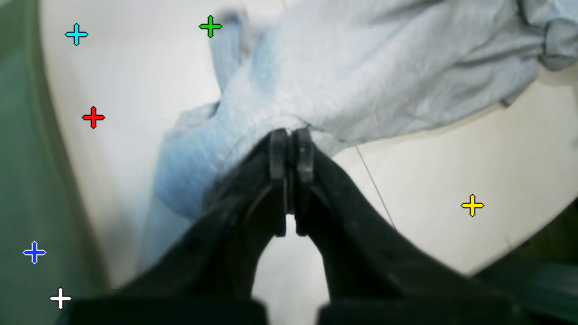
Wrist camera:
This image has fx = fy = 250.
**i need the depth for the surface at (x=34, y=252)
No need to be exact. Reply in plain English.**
Its depth is about 9 inches.

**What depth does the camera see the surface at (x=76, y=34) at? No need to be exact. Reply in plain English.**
11 inches, roughly.

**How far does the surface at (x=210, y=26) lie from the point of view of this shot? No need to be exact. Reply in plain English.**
I'd say 12 inches.

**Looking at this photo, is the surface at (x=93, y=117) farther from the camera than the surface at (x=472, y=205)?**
Nope.

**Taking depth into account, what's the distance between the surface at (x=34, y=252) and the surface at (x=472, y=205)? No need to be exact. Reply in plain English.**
About 20 inches, straight-line.

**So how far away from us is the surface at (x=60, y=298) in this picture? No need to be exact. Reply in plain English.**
The surface at (x=60, y=298) sits about 9 inches away.

